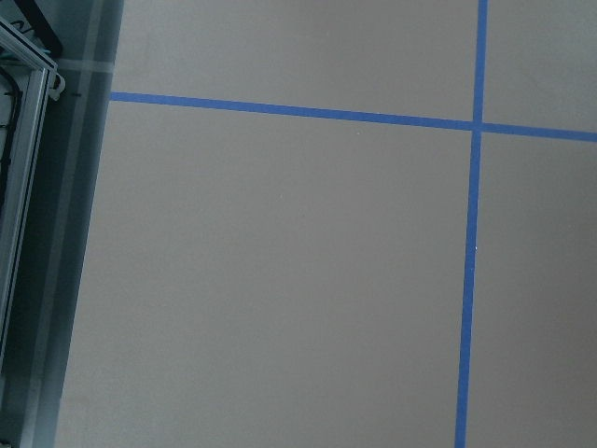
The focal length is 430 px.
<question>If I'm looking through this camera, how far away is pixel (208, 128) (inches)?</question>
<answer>Looks like 18.4 inches.</answer>
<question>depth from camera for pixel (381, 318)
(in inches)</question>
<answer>I'd estimate 17.3 inches.</answer>
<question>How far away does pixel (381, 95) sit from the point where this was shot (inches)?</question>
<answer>About 18.3 inches from the camera.</answer>
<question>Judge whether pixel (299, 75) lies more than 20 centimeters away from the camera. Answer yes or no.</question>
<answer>Yes.</answer>
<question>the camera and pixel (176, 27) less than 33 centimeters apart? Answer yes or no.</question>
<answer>No.</answer>
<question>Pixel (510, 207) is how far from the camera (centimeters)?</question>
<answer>Somewhere near 44.6 centimeters.</answer>
